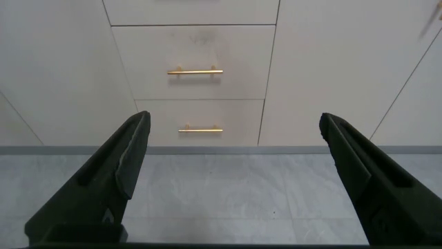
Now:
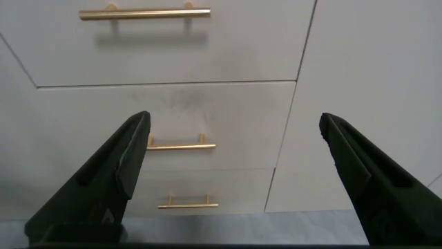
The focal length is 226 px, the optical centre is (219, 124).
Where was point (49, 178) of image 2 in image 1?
[103, 103]
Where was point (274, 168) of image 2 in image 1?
[264, 99]
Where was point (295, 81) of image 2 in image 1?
[275, 25]
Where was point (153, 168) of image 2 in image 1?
[178, 96]
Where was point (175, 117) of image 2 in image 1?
[196, 51]
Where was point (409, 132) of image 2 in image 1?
[357, 72]
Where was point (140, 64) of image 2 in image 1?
[179, 10]
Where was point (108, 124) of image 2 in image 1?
[153, 55]
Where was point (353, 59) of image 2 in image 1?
[309, 11]
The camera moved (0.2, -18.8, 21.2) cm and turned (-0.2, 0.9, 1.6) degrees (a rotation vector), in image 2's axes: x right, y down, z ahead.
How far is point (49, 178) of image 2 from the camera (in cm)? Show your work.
In image 1: (103, 103)
Lens distortion: small
Without the rotation = (103, 103) rotated by (0.2, -0.9, -1.6) degrees = (98, 105)
Shift in y = 105 - 178 = -73 px
Pixels from centre = 105 - 124 = -19 px
Depth = (focal length × move down - pixels from centre × move ahead) / shift = (226 × (-18.8) - (-19) × 21.2) / (-73) = (-4248.8 - (-402.8)) / (-73) = -3846 / (-73) = 52.7 cm
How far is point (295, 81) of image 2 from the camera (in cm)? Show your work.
In image 1: (275, 25)
Lens distortion: small
Without the rotation = (275, 25) rotated by (0.2, -0.9, -1.6) degrees = (269, 23)
Shift in y = 23 - 81 = -58 px
Pixels from centre = 23 - 124 = -101 px
Depth = (focal length × move down - pixels from centre × move ahead) / shift = (226 × (-18.8) - (-101) × 21.2) / (-58) = (-4248.8 - (-2141.2)) / (-58) = -2107.6 / (-58) = 36.3 cm
